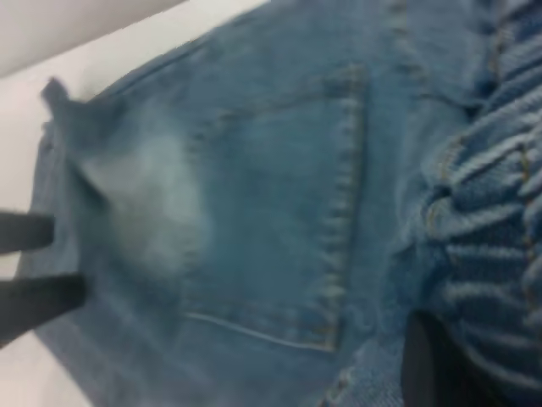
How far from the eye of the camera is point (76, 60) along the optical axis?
1.786 feet

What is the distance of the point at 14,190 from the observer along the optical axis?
56.3 cm

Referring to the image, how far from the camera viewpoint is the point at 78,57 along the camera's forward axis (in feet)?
1.782

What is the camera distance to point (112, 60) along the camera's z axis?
1.605 ft

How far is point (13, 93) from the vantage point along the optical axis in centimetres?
63.7
